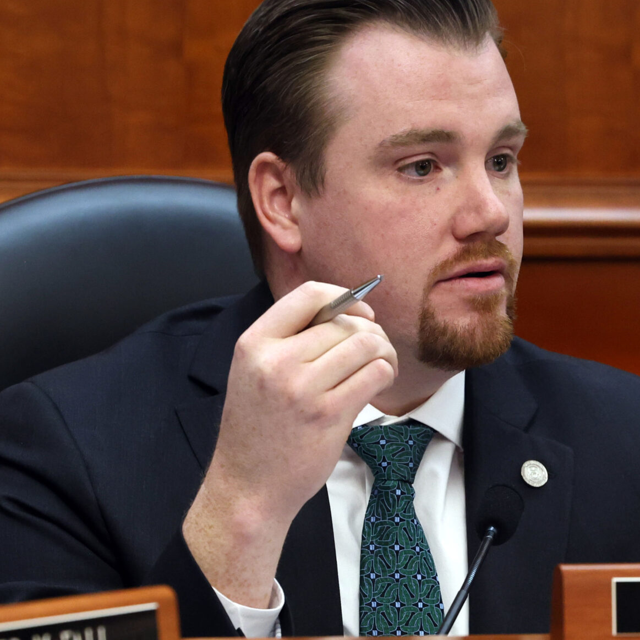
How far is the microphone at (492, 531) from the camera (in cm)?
456.9
